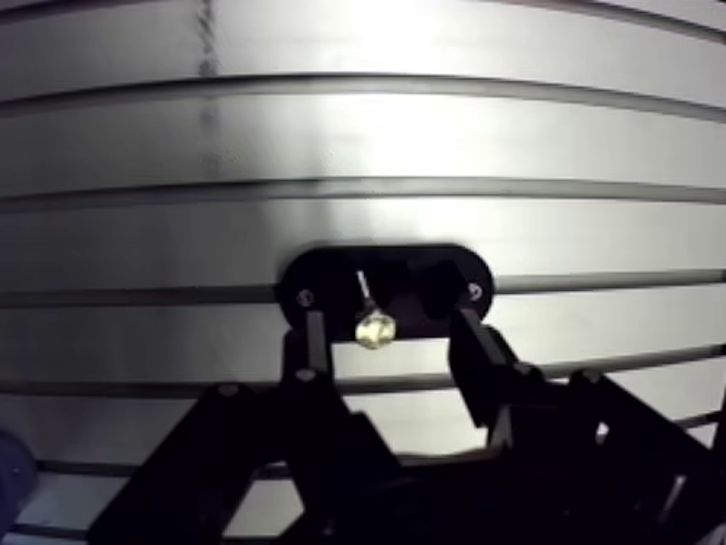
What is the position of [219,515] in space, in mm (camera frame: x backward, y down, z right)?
(-108, 52, -30)

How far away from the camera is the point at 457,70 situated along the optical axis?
0.836ft

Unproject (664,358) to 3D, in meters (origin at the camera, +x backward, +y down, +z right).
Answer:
(-0.313, 0.053, 0.193)

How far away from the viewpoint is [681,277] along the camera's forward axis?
0.304m

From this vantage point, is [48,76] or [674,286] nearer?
[48,76]

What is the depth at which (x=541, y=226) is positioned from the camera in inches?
10.87

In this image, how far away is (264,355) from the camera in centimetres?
26.9

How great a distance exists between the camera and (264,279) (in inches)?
10.30

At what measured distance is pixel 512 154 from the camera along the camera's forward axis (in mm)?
267

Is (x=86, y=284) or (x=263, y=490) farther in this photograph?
(x=263, y=490)

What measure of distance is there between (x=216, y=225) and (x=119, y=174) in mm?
53

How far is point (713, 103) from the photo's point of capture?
0.913 ft

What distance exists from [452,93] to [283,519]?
245 mm

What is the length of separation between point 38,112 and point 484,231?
23.1 centimetres

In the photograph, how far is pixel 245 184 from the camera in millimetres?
258

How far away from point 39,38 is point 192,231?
0.127 m

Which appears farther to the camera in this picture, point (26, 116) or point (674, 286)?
point (674, 286)

